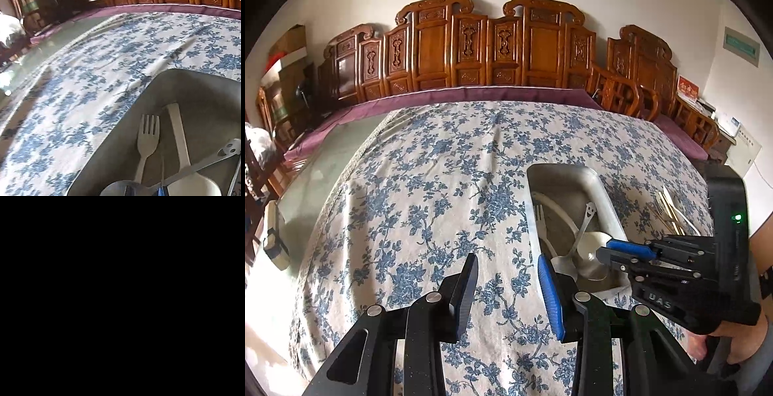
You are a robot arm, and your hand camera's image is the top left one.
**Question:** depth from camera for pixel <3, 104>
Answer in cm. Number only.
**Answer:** 46.0

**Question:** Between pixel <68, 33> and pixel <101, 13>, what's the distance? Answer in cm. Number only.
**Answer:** 75.1

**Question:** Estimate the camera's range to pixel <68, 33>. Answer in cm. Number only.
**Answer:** 74.2

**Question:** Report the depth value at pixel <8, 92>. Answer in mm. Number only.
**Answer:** 509

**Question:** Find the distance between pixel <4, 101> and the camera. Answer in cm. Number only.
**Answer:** 46.6

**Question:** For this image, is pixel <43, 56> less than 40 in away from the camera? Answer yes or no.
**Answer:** yes

